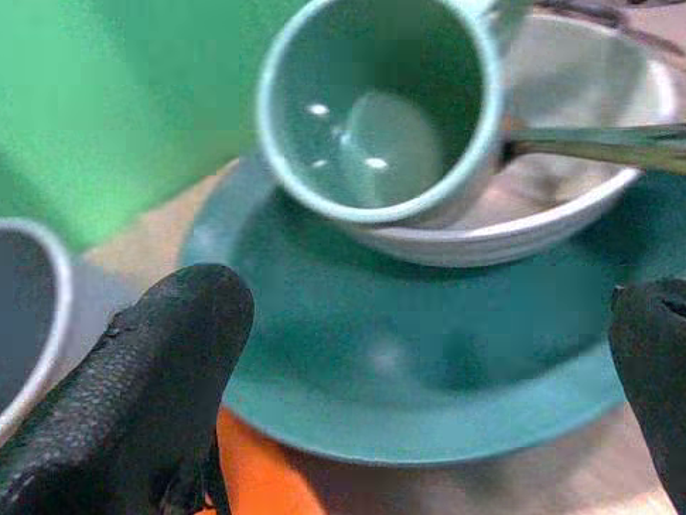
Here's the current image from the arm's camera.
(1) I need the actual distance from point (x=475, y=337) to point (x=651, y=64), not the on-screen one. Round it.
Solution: ~13 centimeters
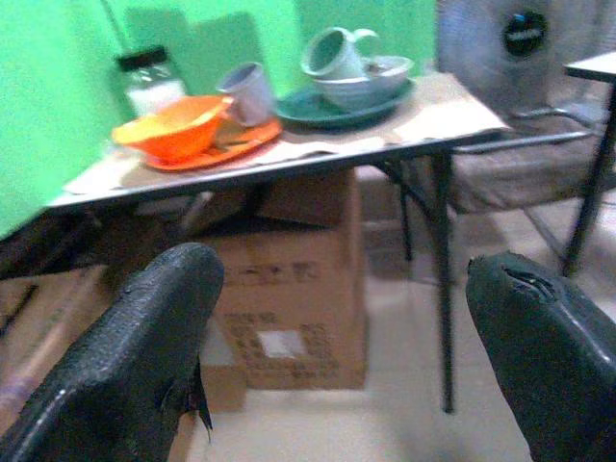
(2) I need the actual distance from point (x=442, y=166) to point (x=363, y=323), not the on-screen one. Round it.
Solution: ~55 centimeters
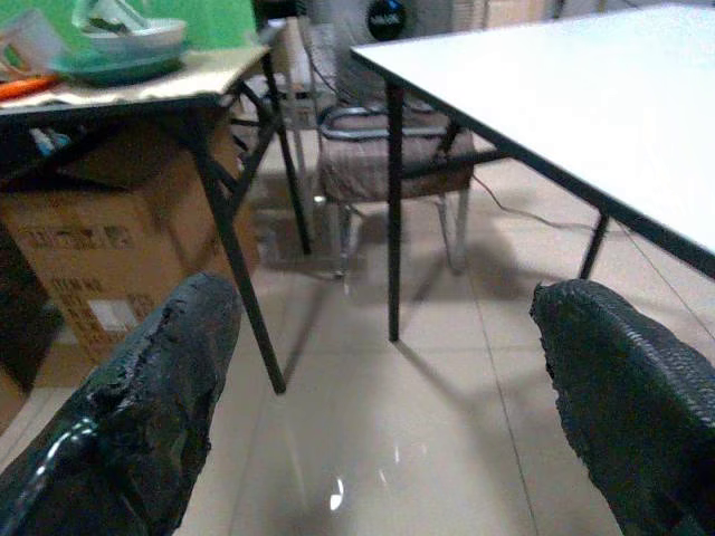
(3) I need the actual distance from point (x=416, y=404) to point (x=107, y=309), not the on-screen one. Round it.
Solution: ~70 centimeters
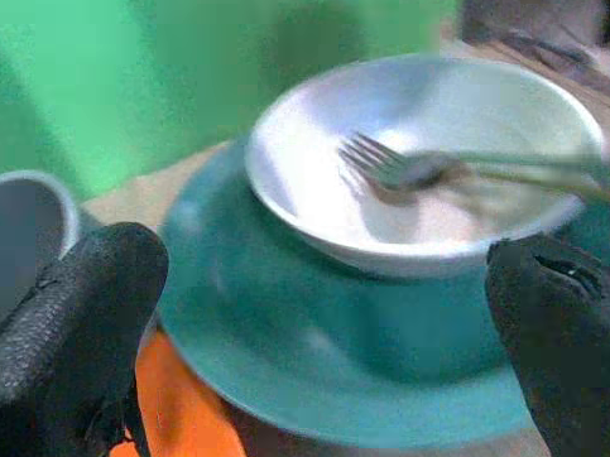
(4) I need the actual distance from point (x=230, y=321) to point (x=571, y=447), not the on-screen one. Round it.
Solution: ~17 centimeters
